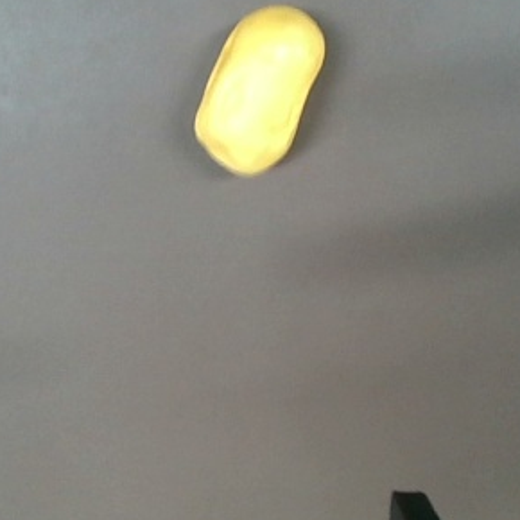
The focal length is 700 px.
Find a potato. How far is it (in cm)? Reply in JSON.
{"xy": [260, 88], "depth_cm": 37.9}
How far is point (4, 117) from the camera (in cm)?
43.1
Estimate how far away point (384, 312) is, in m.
0.452
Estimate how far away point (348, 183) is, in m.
0.430
